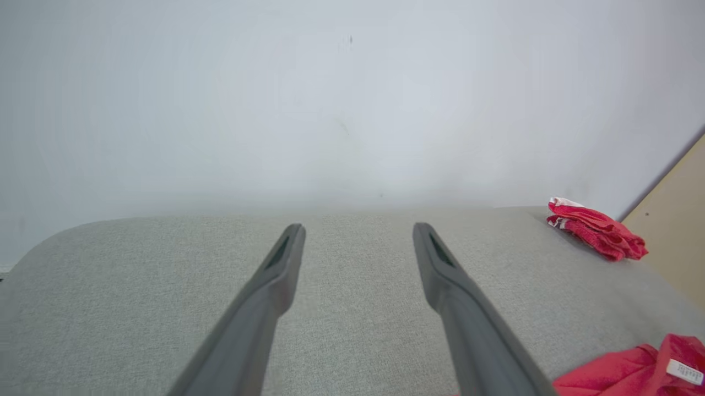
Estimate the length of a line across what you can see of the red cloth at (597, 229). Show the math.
True span ~ 6.4 cm
Opposite edges: (588, 244), (606, 215)
Span in the image = sqrt((606 - 588)**2 + (244 - 215)**2) = 34 px
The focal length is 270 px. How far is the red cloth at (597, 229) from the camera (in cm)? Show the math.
Depth = focal length * true span / span in the image = 270 * 6.4 / 34 = 50.8 cm
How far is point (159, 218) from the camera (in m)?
0.391
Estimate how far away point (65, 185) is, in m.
0.476
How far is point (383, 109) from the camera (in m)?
0.569
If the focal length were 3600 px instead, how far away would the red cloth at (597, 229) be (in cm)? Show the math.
Depth = focal length * true span / span in the image = 3600 * 6.4 / 34 = 677.6 cm
